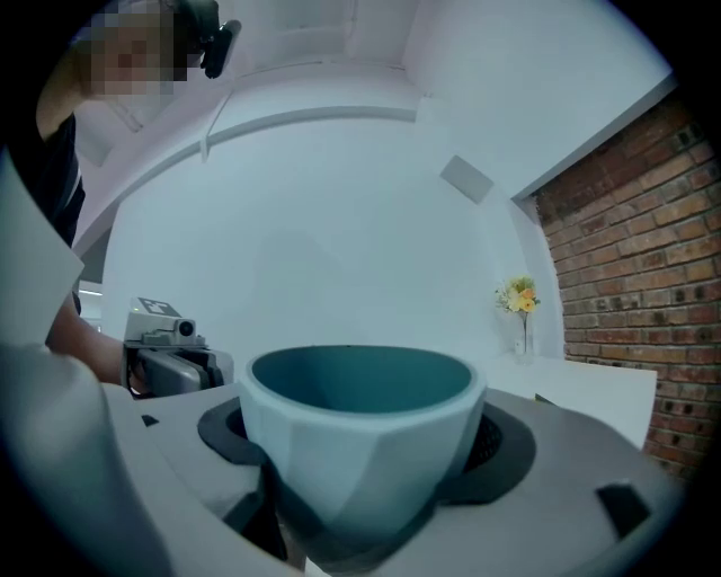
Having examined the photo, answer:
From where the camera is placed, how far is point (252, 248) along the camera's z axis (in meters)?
0.555

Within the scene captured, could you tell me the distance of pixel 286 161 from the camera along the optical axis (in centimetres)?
62.0

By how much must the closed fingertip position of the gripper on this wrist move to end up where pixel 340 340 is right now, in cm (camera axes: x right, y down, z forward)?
(-5.9, 11.4, 43.5)

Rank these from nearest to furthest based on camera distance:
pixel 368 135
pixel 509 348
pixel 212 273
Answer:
pixel 212 273 → pixel 509 348 → pixel 368 135

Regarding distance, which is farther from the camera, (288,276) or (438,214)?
(438,214)

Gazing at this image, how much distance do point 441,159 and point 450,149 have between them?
11.6 cm

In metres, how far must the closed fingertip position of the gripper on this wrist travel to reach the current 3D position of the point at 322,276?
0.485

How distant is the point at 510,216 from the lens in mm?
522

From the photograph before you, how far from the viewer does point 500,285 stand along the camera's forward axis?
61.1 centimetres

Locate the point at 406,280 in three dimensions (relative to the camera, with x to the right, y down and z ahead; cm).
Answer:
(16.0, -3.5, 59.2)

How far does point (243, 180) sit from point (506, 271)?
119.4 centimetres

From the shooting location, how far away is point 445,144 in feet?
2.305

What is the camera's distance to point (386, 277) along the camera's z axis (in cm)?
58.6

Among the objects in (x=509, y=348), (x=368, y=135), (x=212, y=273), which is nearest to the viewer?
(x=212, y=273)

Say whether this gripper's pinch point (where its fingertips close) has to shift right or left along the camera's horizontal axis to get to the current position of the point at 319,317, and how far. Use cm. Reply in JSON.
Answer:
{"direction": "left", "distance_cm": 13.0}

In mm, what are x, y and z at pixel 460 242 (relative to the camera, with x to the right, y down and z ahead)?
(412, -197, 637)

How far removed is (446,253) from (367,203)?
0.366 metres

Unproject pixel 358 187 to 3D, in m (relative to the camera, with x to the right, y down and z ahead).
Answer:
(-0.009, -0.415, 0.628)

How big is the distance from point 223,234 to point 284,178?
0.340 meters

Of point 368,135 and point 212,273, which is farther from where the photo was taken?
point 368,135

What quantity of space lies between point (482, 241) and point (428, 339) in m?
0.504

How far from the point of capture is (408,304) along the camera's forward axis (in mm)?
580

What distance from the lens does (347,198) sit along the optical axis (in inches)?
24.24

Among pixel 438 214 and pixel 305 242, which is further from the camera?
pixel 438 214

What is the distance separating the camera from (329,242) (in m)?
0.584

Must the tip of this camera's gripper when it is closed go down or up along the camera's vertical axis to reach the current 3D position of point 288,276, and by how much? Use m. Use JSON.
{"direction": "up", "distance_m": 0.099}

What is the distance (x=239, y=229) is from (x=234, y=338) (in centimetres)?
41.2
